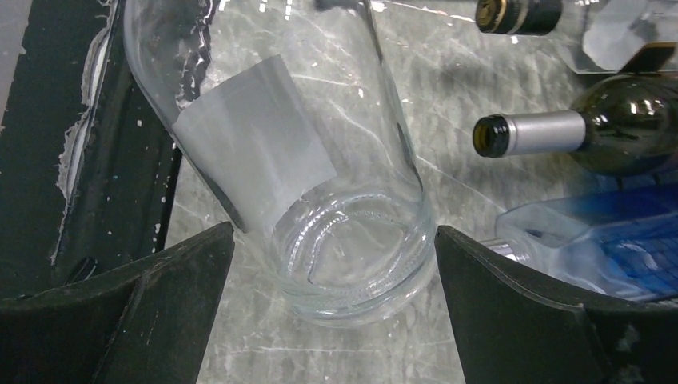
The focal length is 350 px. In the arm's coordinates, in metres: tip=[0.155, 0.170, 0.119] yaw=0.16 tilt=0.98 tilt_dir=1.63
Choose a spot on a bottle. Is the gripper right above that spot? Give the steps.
Bottle: at (615, 131)
Where the gripper would land: (316, 230)
Gap right in the image ≈ 0.198 m
Gap up in the image ≈ 0.067 m
Image right, in the arm's axes = (cos(yaw), sin(yaw)) = (cos(0.16), sin(0.16)) = (0.987, 0.159)
Image up, in the arm's axes = (-sin(yaw), cos(yaw)) = (-0.159, 0.987)
Move = gap right × image right + gap up × image up = 0.198 × (0.987, 0.159) + 0.067 × (-0.159, 0.987) = (0.185, 0.098) m
Target = tip + move = (0.155, 0.170) + (0.185, 0.098) = (0.340, 0.268) m
Length of the move = √(0.185² + 0.098²) = 0.209 m
Lined up (within 0.02 m)? 0.209 ≥ 0.02, so no
